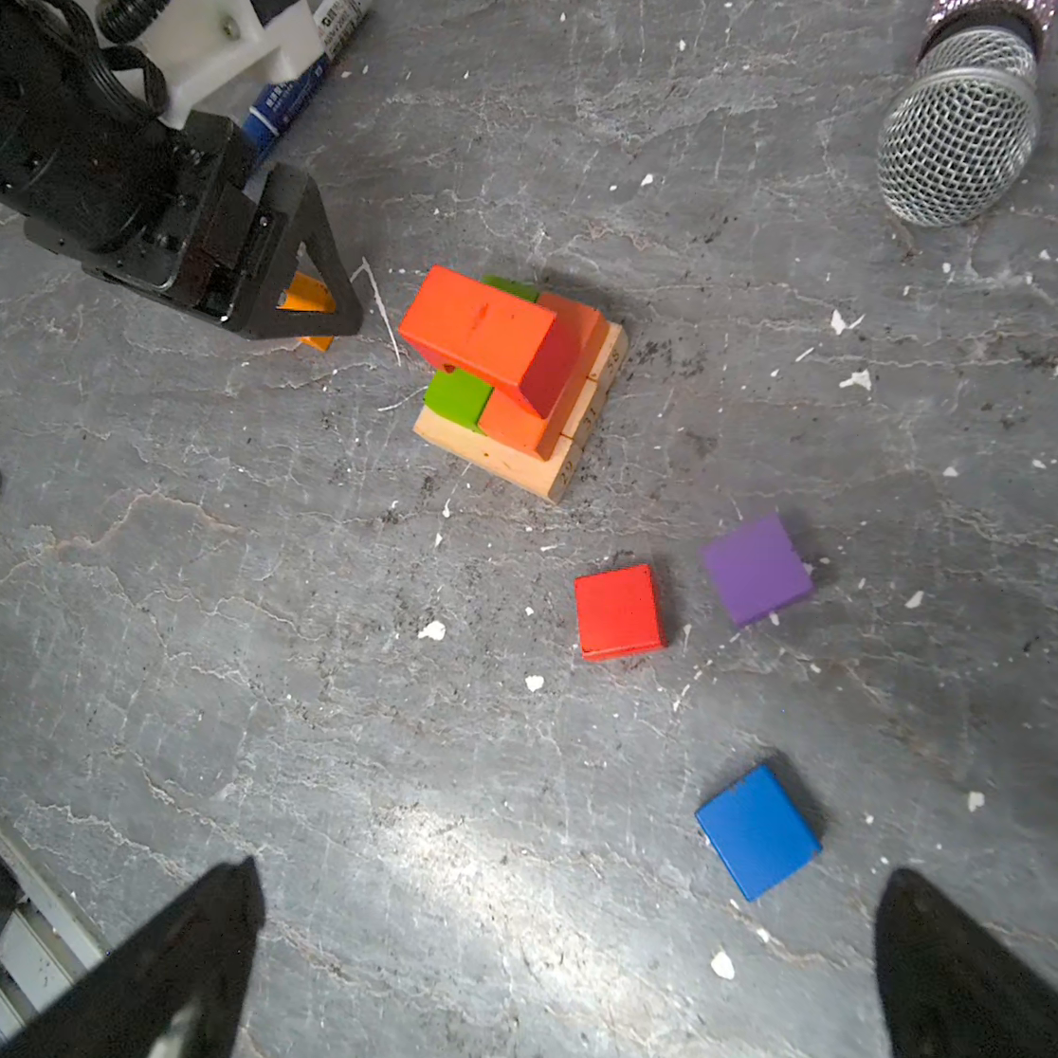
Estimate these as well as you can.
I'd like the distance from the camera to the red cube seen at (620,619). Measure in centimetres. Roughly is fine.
Approximately 24cm.
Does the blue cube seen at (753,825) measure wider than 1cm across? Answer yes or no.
Yes.
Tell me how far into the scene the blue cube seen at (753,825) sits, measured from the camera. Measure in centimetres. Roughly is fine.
Approximately 21cm.
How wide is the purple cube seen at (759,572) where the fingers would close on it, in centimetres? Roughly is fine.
Approximately 3cm.
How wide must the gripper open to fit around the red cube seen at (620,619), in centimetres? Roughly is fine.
Approximately 3cm.
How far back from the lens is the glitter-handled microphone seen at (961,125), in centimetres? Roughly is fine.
Approximately 21cm.
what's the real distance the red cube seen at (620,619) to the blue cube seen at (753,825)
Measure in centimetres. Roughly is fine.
Approximately 8cm.
